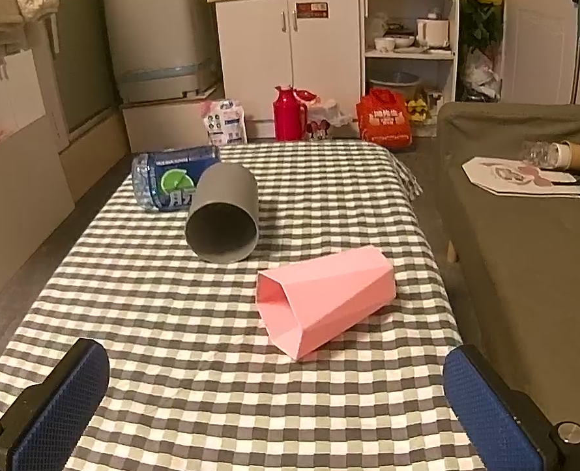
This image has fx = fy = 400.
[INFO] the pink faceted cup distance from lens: 275 millimeters
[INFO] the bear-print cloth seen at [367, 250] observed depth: Not in view
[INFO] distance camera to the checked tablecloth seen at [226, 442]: 237 millimeters
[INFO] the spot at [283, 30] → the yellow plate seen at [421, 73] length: Not found
